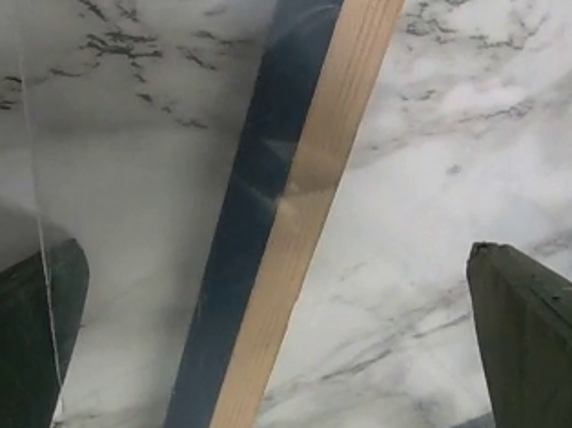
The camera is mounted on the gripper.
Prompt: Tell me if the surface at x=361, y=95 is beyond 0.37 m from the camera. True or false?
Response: False

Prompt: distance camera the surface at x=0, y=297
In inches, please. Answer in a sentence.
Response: The range from the camera to the surface at x=0, y=297 is 4.4 in.

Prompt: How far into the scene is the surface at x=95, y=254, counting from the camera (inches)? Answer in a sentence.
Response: From the viewpoint of this photo, the surface at x=95, y=254 is 6.2 in away.

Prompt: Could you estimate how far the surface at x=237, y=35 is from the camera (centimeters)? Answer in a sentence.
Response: The camera sees the surface at x=237, y=35 at a depth of 14.2 cm.

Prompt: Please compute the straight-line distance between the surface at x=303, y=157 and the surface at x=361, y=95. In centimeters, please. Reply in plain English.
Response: Straight-line distance, the surface at x=303, y=157 to the surface at x=361, y=95: 1.9 cm.

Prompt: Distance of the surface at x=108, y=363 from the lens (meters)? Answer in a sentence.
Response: Looking through the camera, the surface at x=108, y=363 is about 0.181 m away.

